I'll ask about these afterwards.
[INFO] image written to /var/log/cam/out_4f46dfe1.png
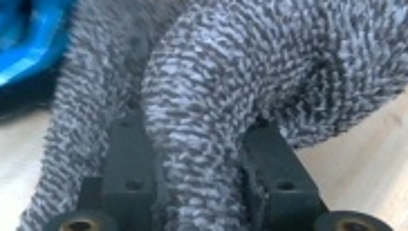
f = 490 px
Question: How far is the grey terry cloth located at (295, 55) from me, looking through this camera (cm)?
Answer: about 9.9 cm

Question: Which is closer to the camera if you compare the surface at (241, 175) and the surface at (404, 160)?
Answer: the surface at (241, 175)

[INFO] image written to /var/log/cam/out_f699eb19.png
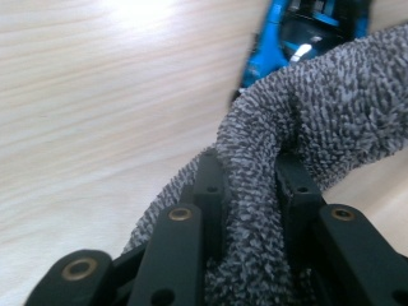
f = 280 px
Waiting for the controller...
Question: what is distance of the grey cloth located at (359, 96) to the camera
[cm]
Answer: about 8.6 cm

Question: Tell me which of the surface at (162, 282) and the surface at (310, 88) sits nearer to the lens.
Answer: the surface at (162, 282)

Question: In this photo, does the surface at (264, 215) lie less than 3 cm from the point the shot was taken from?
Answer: no

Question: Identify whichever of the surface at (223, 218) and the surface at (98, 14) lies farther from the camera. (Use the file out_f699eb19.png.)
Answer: the surface at (98, 14)

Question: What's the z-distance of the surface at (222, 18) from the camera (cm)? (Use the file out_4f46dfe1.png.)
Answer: about 9.6 cm

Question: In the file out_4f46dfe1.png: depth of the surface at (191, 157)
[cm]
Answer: about 8.5 cm

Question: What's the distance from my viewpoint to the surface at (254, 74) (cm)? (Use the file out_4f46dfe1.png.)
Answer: about 9.6 cm

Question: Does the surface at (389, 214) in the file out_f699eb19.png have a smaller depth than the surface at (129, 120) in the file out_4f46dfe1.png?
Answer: no

